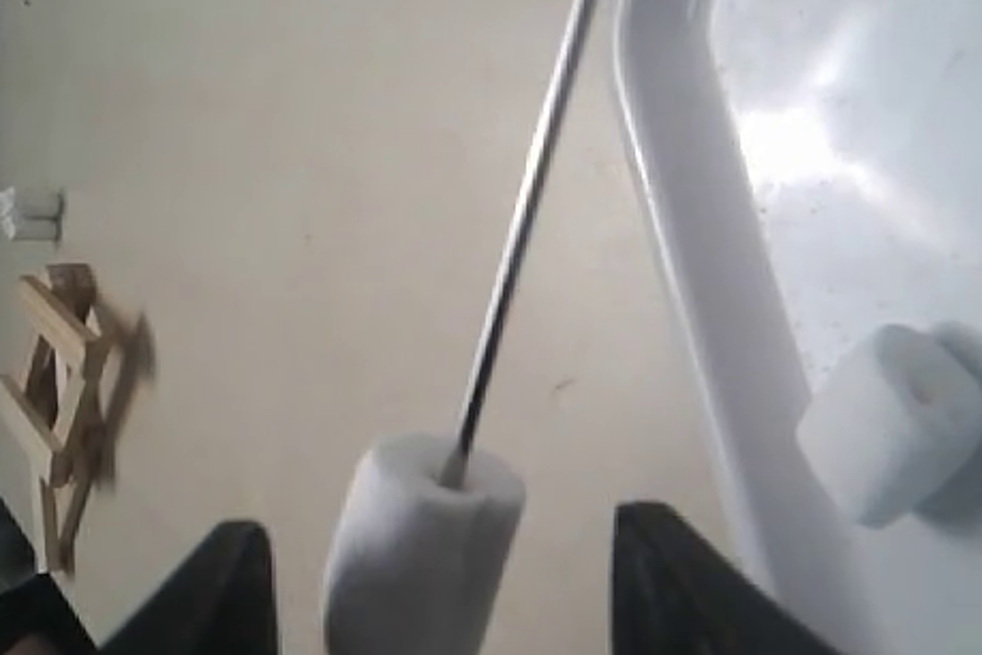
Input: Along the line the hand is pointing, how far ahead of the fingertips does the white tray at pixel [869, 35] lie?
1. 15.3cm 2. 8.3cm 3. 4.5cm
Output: 2
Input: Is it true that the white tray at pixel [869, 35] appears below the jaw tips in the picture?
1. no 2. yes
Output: 1
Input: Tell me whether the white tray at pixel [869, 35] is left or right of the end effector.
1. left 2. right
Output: 2
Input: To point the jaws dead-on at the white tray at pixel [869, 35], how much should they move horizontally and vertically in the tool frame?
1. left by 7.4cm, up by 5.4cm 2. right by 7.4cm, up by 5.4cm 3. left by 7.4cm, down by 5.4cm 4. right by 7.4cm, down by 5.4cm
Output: 2
